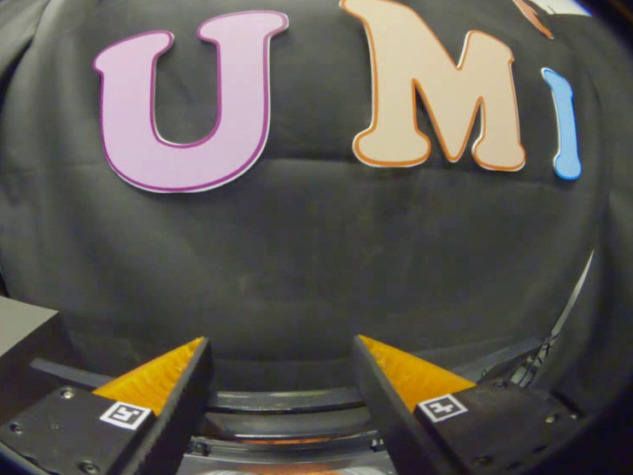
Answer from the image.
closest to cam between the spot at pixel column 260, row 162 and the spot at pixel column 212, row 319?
the spot at pixel column 260, row 162

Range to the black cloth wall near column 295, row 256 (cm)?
37.5 cm

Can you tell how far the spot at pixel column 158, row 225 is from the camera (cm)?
34.7 cm

